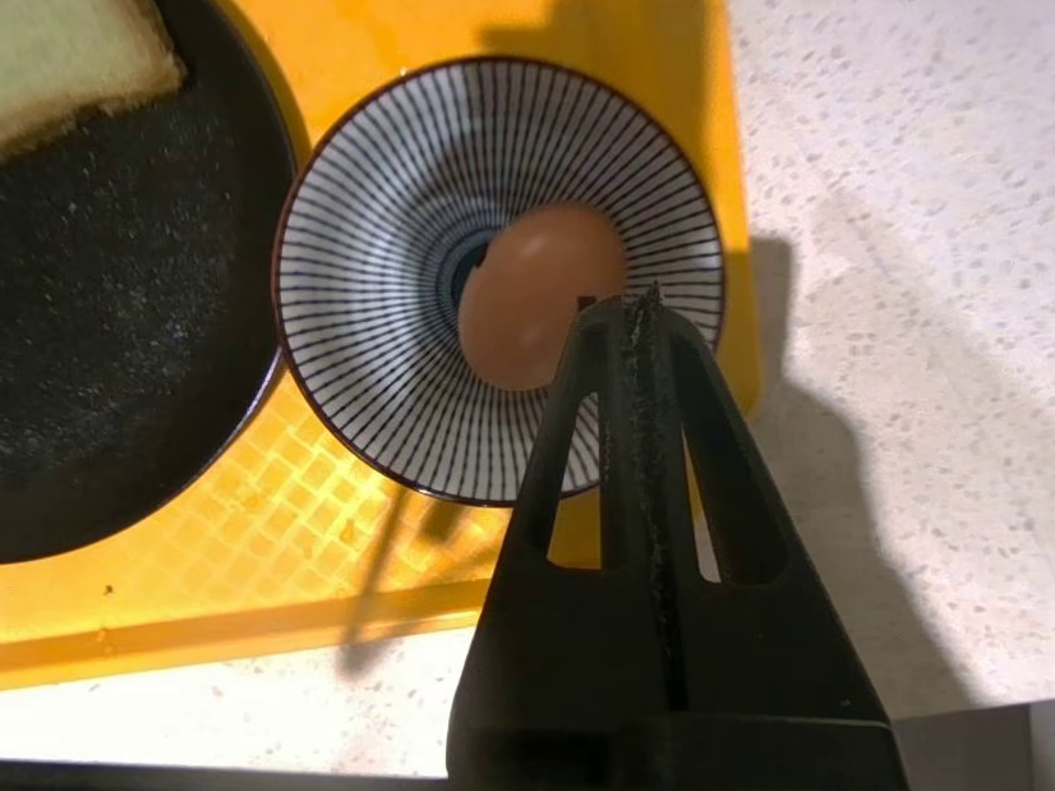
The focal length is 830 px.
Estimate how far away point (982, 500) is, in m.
0.30
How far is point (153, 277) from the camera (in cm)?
25.5
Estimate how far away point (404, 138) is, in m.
0.22
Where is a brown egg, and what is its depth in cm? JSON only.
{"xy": [537, 293], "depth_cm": 22.9}
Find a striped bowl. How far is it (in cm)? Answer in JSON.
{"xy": [369, 289], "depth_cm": 24.2}
